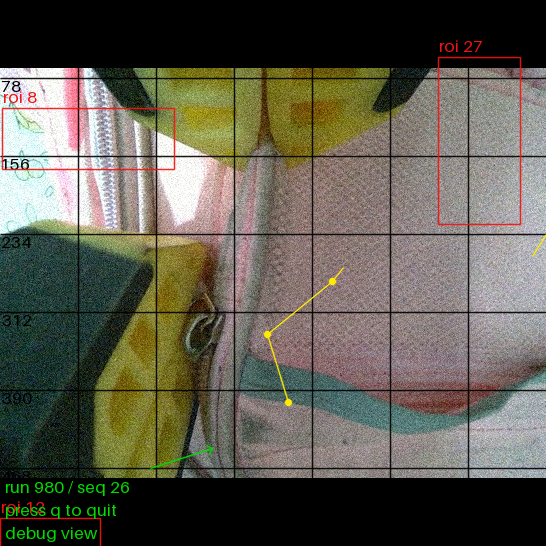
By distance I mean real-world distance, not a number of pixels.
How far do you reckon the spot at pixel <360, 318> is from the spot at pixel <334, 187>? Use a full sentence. The estimated distance from the spot at pixel <334, 187> to the spot at pixel <360, 318> is 0.038 m.
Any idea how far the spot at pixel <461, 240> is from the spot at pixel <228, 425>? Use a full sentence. Measured in 3D, the distance from the spot at pixel <461, 240> to the spot at pixel <228, 425> is 0.087 m.
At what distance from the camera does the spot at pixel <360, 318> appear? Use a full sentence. The estimated depth of the spot at pixel <360, 318> from the camera is 0.095 m.
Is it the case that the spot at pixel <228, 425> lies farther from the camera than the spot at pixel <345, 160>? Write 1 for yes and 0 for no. 0
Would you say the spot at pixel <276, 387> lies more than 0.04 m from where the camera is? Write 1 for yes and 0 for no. 1
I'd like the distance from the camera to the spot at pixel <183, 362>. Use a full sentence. The spot at pixel <183, 362> sits 0.084 m from the camera.
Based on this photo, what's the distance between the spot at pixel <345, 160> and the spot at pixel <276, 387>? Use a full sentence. The spot at pixel <345, 160> and the spot at pixel <276, 387> are 0.063 m apart.
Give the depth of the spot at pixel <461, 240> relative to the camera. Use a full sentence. The spot at pixel <461, 240> lies at roughly 0.103 m from the camera.
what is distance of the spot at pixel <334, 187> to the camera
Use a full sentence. Looking through the camera, the spot at pixel <334, 187> is about 0.092 m away.
